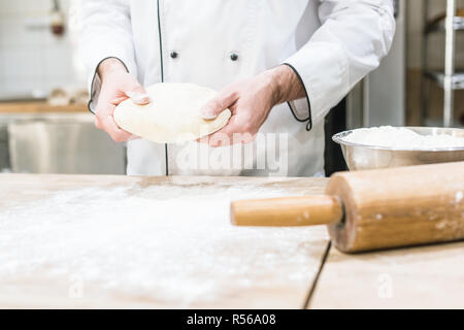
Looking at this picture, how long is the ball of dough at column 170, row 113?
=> 18.0 centimeters.
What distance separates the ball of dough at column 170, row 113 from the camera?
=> 124.3 centimeters.
